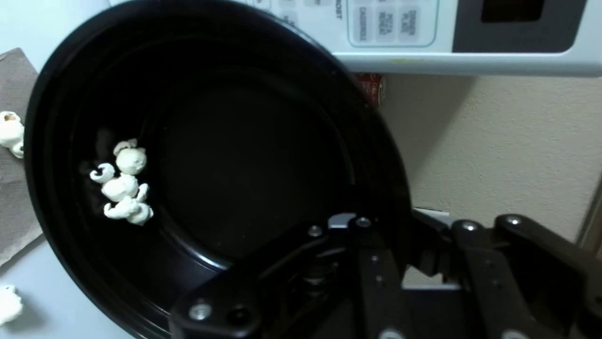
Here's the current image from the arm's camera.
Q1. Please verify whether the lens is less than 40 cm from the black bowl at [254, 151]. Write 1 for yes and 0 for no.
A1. 1

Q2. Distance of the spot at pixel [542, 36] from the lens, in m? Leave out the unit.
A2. 0.153

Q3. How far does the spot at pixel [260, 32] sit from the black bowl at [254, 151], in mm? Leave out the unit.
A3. 74

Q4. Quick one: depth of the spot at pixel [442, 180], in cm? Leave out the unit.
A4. 70.8

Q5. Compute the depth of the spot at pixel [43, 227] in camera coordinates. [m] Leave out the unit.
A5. 0.175

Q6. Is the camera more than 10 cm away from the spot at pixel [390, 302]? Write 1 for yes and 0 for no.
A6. 0

